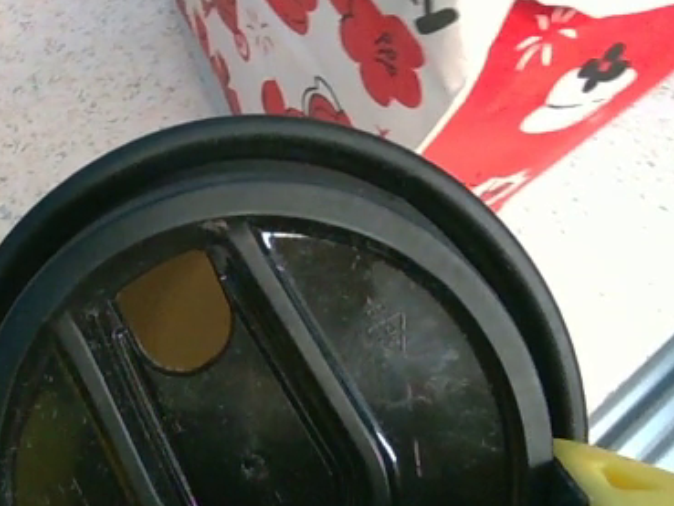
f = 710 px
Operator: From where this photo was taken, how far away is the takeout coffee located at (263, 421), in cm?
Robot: approx. 8.9 cm
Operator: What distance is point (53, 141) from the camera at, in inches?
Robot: approx. 15.5 in
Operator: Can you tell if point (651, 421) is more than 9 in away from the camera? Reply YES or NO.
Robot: YES
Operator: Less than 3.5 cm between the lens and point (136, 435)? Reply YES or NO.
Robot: NO
